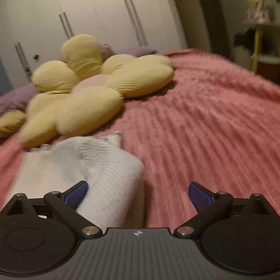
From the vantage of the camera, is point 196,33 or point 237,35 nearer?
point 237,35

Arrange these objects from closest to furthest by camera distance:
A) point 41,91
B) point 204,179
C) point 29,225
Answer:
point 29,225, point 204,179, point 41,91

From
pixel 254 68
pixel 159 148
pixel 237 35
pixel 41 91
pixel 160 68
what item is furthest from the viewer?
pixel 237 35

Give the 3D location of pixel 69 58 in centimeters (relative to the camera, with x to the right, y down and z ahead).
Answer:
(-25.3, -29.7, 48.7)

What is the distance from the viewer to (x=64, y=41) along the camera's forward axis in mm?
1568

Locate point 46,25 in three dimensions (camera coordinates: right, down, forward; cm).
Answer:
(-117.5, -147.1, 139.5)

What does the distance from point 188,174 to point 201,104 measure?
139mm

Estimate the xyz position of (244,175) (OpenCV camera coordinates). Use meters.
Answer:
(0.097, 0.033, 0.125)

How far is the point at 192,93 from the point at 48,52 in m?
2.15

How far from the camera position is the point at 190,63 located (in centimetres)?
48.1

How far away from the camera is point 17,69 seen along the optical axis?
168.4 cm

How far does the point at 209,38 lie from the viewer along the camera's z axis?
2852mm

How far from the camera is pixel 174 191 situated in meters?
0.14

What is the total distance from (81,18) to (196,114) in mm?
2010

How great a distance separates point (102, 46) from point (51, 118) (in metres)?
0.40

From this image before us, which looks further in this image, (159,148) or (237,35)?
(237,35)

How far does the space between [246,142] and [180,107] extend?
123mm

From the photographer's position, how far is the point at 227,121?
0.614 ft

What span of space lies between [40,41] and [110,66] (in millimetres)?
1849

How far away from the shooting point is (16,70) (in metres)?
1.68

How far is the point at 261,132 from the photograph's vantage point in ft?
0.50

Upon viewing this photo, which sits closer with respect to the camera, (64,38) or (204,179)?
(204,179)

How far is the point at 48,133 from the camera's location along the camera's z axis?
33.4 centimetres
